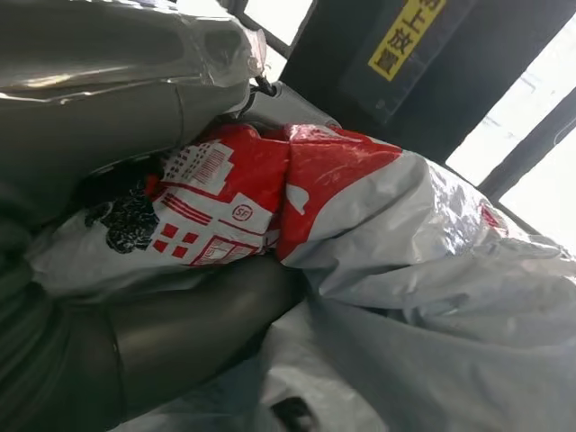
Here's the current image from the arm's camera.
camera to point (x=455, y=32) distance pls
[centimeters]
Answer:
21.7 cm
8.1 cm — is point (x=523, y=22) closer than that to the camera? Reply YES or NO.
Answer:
NO
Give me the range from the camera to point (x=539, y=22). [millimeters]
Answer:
196 mm
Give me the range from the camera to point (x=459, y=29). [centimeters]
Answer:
21.6 cm
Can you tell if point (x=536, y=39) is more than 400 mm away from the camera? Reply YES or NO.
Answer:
NO
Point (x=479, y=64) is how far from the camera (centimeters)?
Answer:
21.6 cm
